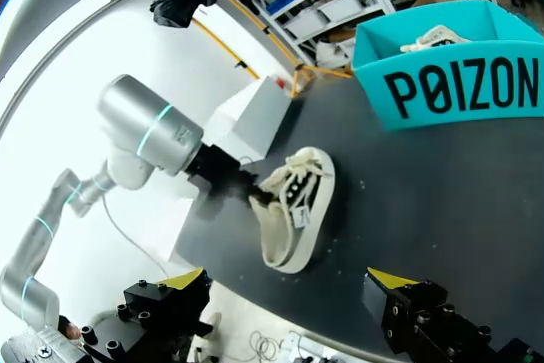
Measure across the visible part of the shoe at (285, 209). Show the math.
Actual span ~ 23.4 cm
Endpoints: (267, 265), (307, 147)
Span in the image = sqrt((307 - 267)**2 + (265 - 147)**2) = 125 px
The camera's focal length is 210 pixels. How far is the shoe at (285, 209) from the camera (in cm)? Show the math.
Distance = focal length * actual span / span in the image = 210 * 23.4 / 125 = 39.3 cm
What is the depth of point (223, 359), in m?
1.226
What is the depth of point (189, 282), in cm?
8.8
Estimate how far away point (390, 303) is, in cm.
7.7
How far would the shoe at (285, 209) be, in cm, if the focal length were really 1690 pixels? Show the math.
Distance = focal length * actual span / span in the image = 1690 * 23.4 / 125 = 316.4 cm
